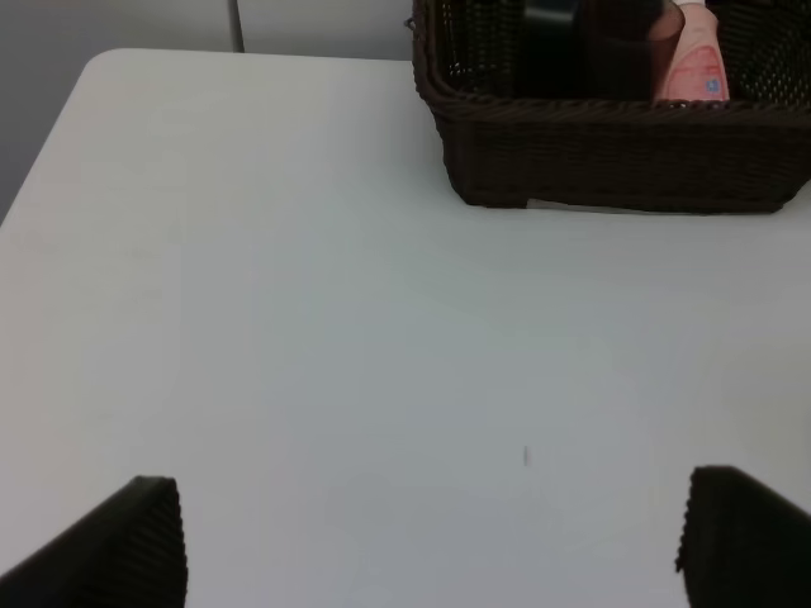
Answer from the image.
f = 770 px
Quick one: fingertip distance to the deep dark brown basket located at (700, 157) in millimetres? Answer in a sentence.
It's 422 mm.
